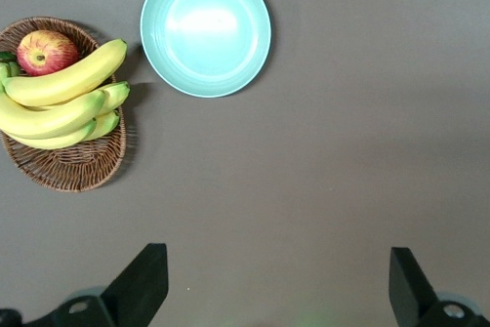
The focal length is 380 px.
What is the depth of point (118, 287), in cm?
11.7
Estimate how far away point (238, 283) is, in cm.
69.1
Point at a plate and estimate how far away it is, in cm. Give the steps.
Location: (205, 25)
Endpoints: (141, 29), (270, 29)
Span in pixels = 270 − 141 = 129 px
Physical span ≈ 19.7 cm
Depth = focal length × physical span / span in pixels = 380 × 19.7 / 129 = 58.0 cm
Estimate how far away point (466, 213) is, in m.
0.651
